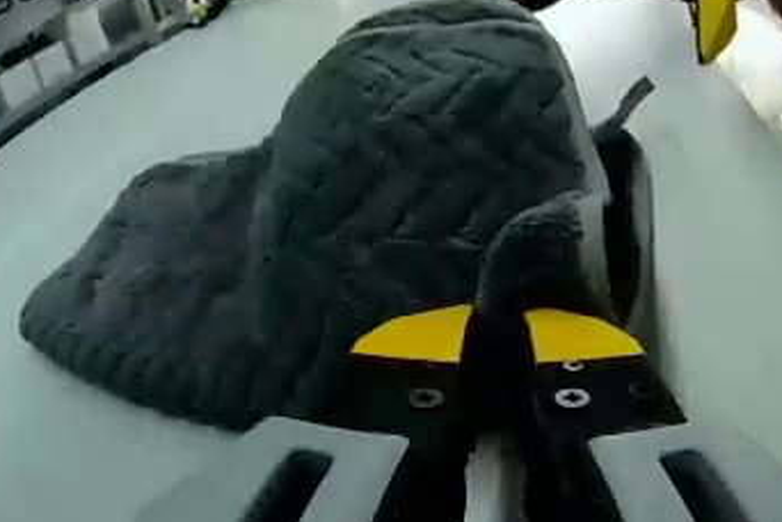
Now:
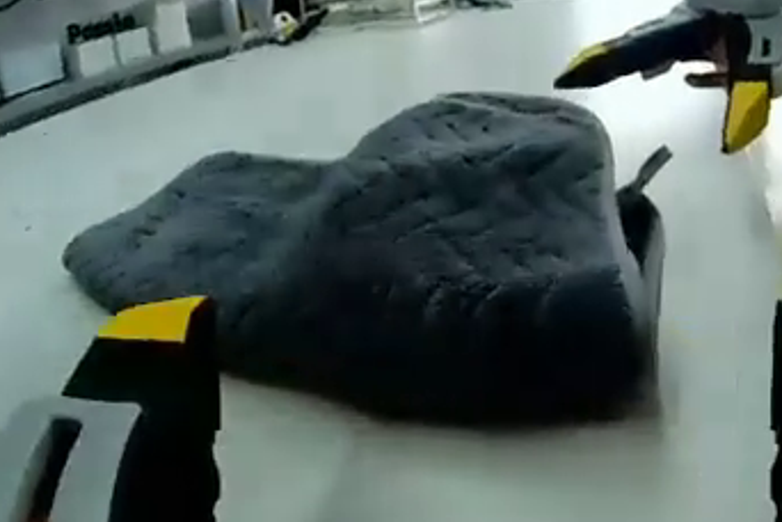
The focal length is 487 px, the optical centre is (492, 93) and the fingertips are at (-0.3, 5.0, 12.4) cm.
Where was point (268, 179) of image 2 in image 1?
[208, 184]
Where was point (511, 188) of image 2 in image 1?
[475, 142]
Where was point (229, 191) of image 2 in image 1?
[172, 208]
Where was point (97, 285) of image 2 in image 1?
[63, 351]
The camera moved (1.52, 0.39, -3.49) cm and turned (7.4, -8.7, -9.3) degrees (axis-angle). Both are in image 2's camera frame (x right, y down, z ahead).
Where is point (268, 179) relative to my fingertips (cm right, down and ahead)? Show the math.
In image 1: (208, 184)
Lens distortion: too large to triangulate
Depth ≈ 29.4 cm
Right of the camera ≈ -14.8 cm
Down from the camera ≈ 5.7 cm
Offset = (right, down, depth) − fingertips = (-14.8, 5.7, 29.4) − (-0.3, 5.0, 12.4) = (-14.5, 0.7, 17.0) cm
Would the fingertips close on that exact spot? no
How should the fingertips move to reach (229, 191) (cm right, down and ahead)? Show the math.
In image 1: (172, 208)
Lens distortion: too large to triangulate
Depth ≈ 27.9 cm
Right of the camera ≈ -17.1 cm
Down from the camera ≈ 6.3 cm
Offset = (right, down, depth) − fingertips = (-17.1, 6.3, 27.9) − (-0.3, 5.0, 12.4) = (-16.8, 1.3, 15.5) cm
Would the fingertips close on that exact spot? no
